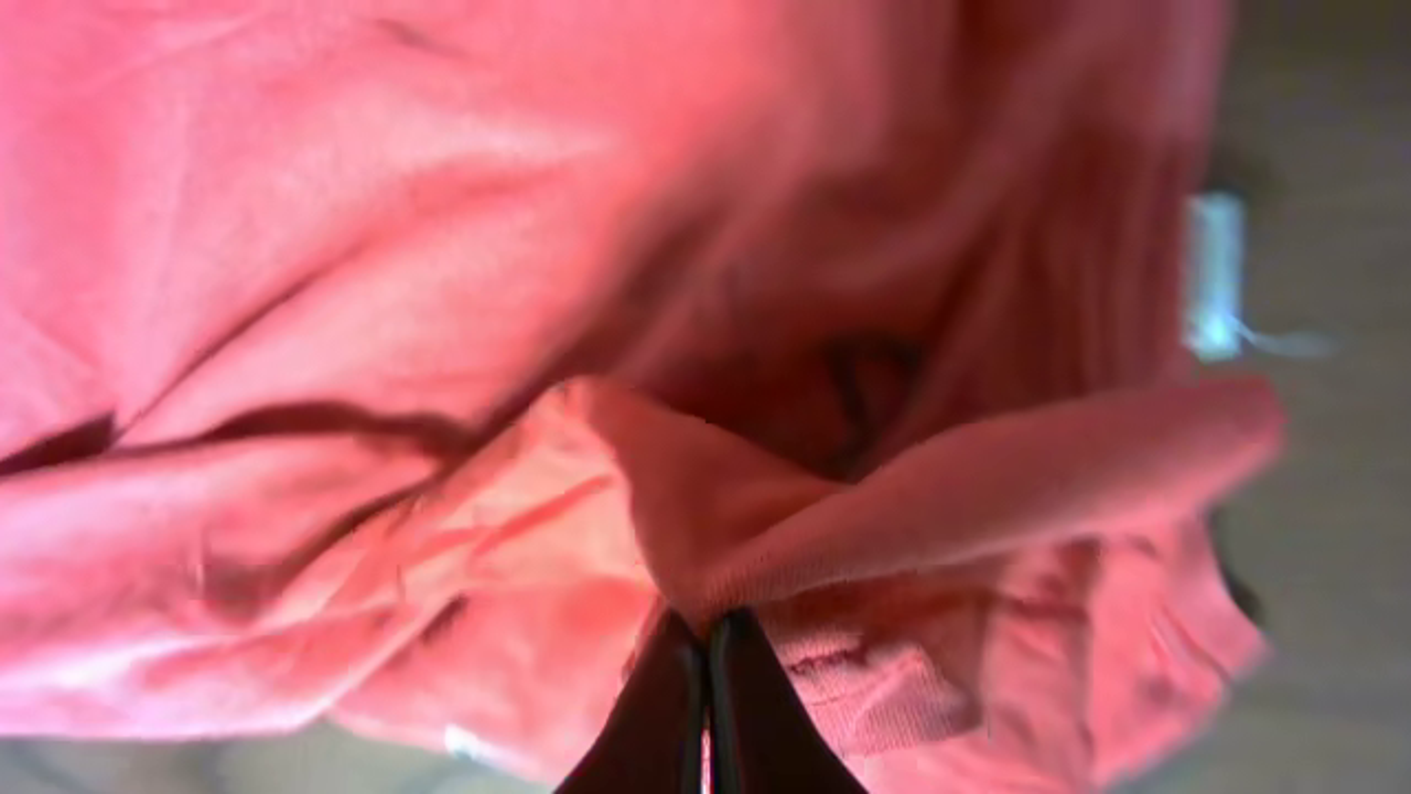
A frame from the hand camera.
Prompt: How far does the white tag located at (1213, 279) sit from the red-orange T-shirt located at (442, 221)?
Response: 17.1 cm

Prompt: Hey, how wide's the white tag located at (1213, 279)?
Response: 1.1 cm

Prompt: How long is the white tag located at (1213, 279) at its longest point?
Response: 3.5 cm

